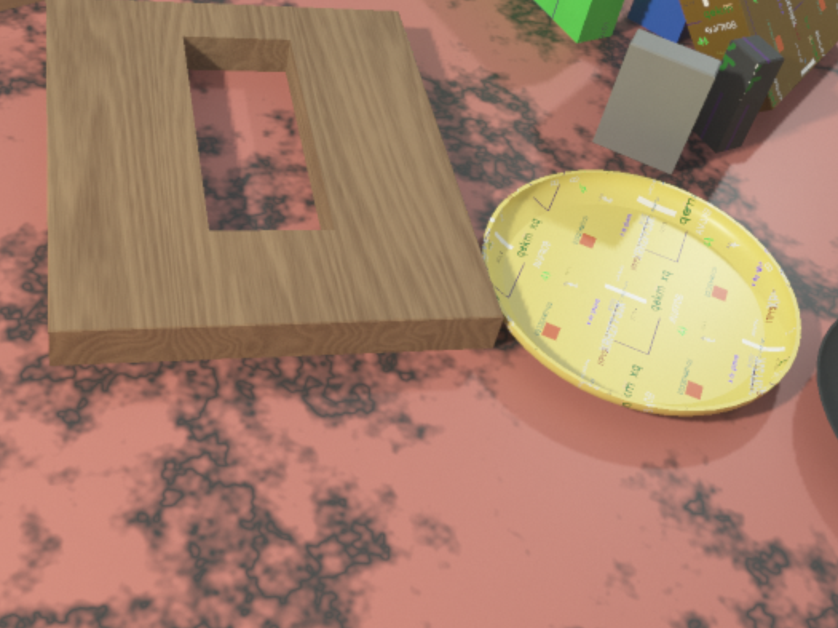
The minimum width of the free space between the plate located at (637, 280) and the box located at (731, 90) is 5.4 cm.
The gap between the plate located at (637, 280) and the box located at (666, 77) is 2.5 cm.
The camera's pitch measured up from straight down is 44°.
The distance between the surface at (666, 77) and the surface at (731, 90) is 4.7 cm.
